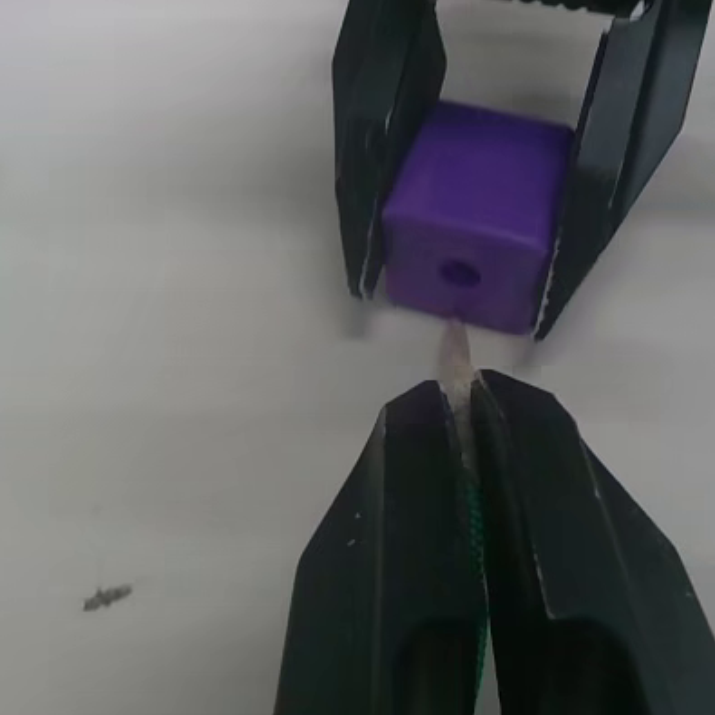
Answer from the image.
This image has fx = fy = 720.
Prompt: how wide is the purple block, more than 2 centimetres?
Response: yes

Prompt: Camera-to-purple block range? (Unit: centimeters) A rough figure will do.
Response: 13 centimetres

